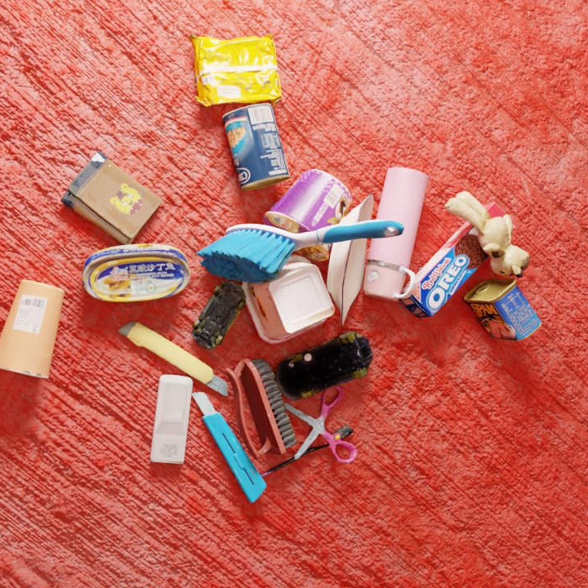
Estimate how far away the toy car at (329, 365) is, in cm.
112.6
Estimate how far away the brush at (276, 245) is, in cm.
99.6
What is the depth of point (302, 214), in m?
1.045
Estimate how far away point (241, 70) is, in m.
1.072
